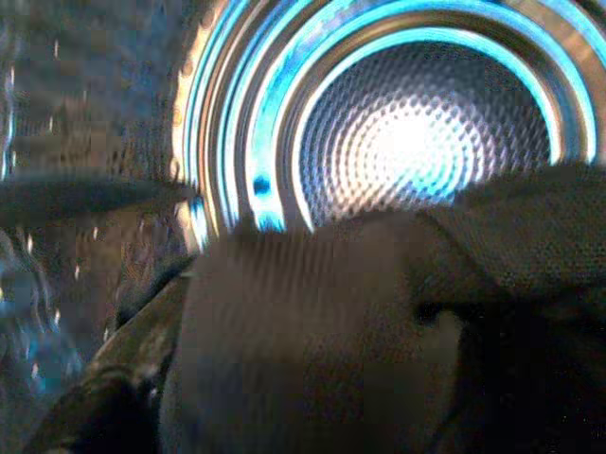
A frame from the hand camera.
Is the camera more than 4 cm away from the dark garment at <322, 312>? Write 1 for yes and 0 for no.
1

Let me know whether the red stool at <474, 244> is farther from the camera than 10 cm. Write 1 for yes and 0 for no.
I can't tell, because I don't see any red stool.

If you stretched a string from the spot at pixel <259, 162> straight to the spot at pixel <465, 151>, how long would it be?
It comes to 24.9 cm.

